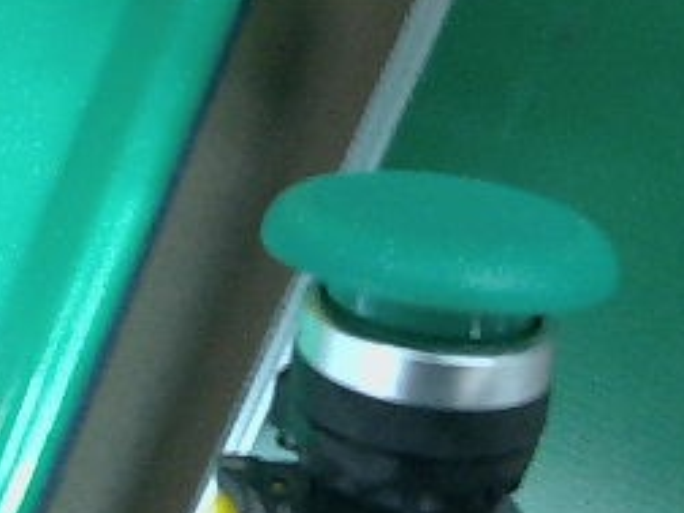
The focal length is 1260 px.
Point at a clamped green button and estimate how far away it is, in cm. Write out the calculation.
Pixel: (443, 259)
Edges: (264, 235), (614, 279)
Size in the image = sqrt((614 - 264)^2 + (279 - 235)^2) = 353 px
Physical size ≈ 4.0 cm
Distance = focal length * physical size / size in the image = 1260 * 4.0 / 353 = 14.3 cm
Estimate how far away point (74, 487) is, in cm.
28.0
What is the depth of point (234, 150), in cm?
27.1
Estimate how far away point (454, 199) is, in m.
0.152
